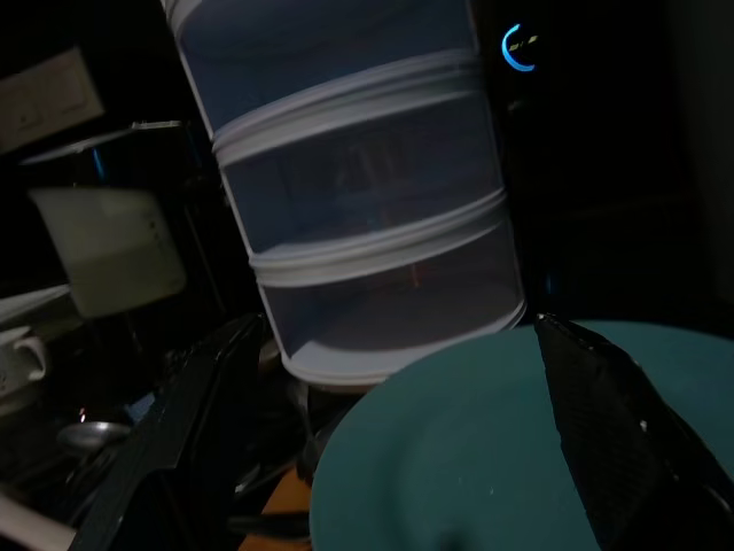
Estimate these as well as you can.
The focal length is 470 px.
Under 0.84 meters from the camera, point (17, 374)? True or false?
True

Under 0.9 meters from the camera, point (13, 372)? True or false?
True

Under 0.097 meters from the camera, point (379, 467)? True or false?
False

